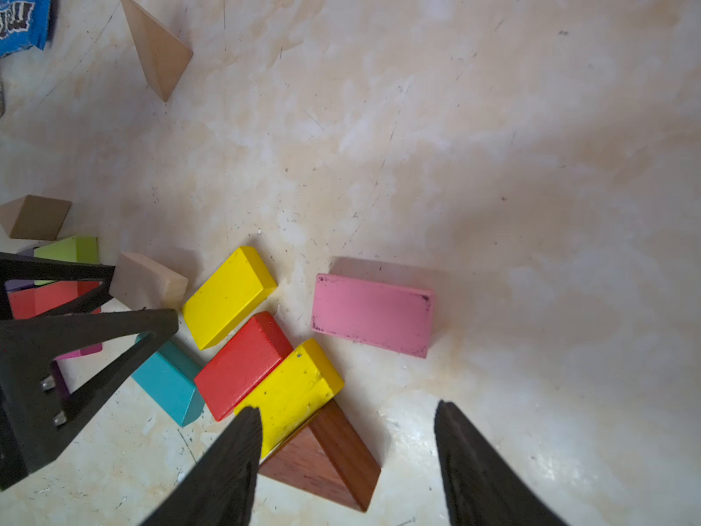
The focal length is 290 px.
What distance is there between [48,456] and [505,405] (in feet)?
0.70

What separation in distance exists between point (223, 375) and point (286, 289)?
61 mm

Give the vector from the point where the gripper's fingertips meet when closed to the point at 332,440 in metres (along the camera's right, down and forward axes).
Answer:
(-0.008, 0.034, 0.051)

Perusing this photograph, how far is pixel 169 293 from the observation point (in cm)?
19.6

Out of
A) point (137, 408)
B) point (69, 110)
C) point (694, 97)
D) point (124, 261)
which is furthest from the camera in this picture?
point (69, 110)

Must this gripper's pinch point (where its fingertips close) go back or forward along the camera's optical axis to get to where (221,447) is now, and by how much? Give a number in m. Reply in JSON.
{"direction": "back", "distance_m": 0.021}

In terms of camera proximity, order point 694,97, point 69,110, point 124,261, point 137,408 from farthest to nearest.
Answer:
point 69,110, point 137,408, point 124,261, point 694,97

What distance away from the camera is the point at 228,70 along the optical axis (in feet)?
0.66

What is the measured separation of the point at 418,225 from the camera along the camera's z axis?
0.16 metres

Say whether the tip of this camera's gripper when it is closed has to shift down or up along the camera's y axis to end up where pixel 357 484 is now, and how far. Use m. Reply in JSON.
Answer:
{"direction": "down", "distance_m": 0.049}

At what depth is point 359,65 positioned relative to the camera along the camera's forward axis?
0.17 m

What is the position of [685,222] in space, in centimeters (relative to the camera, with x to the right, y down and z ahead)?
(13.8, -1.6, 12.3)

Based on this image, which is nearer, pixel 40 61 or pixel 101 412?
pixel 101 412

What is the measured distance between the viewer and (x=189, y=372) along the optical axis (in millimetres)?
194

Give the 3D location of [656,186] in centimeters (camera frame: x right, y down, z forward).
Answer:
(13.0, -3.0, 12.6)

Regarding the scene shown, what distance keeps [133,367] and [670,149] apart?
28.4 centimetres

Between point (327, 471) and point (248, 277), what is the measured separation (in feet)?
0.34

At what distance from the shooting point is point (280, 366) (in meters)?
0.17

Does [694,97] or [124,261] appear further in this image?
[124,261]

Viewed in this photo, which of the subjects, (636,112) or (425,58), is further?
(425,58)

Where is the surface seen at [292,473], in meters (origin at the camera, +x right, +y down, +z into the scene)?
(-0.029, 0.095, 0.146)

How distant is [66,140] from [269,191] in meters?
0.23

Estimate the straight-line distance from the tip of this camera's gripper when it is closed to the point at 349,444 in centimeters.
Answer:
7.0

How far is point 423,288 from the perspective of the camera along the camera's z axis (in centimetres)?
15.7

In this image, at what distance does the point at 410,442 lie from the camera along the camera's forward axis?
0.16 m

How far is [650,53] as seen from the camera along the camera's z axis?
0.13 metres

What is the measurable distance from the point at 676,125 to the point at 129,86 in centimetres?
34.8
